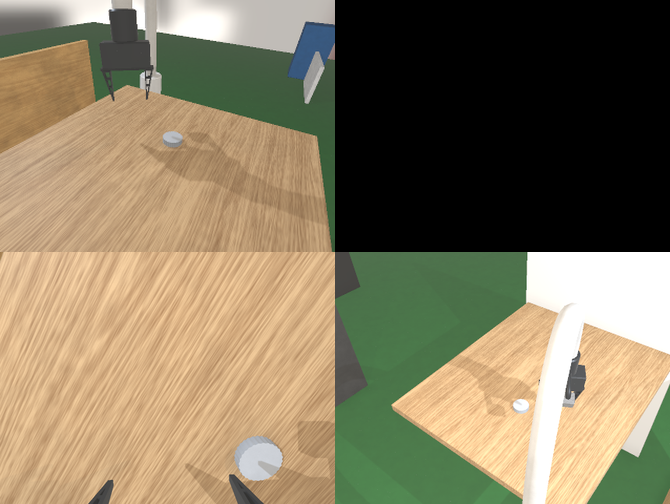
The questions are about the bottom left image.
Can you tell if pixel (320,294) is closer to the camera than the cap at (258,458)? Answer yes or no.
Yes

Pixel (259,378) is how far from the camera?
0.232 metres

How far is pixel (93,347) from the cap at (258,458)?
0.215 metres

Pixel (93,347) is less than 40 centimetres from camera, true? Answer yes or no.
Yes

